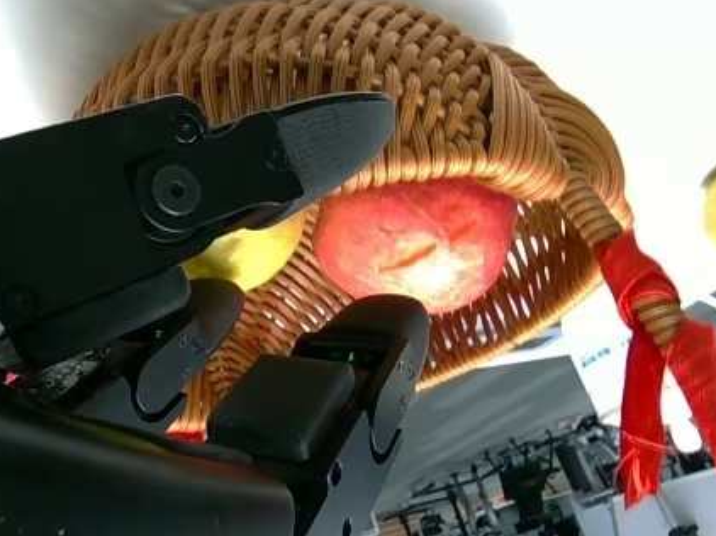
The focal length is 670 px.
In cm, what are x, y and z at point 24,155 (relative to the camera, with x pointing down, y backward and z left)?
(-1.3, -7.4, 3.8)

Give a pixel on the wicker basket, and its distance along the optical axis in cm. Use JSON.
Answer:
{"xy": [304, 75], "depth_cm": 16.1}

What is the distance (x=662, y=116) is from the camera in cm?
35.8

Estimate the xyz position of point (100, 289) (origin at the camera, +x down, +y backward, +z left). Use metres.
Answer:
(0.003, -0.080, 0.032)

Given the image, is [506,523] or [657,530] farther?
[506,523]

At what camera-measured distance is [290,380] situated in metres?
0.116

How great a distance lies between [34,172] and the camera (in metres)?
0.075

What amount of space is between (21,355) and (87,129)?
1.12 inches

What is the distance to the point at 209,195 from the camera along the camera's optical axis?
0.091 m

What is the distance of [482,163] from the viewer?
168 mm

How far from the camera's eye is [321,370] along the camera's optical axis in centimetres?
11.9

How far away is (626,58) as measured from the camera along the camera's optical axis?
307 mm

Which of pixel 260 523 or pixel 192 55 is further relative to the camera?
pixel 192 55

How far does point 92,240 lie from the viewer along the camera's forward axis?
0.260ft

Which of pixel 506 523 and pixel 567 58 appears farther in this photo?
pixel 506 523

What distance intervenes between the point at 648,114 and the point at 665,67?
35 millimetres

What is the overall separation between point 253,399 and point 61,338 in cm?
4.1

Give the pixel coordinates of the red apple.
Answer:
(414, 240)

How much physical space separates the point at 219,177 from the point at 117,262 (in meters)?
0.019
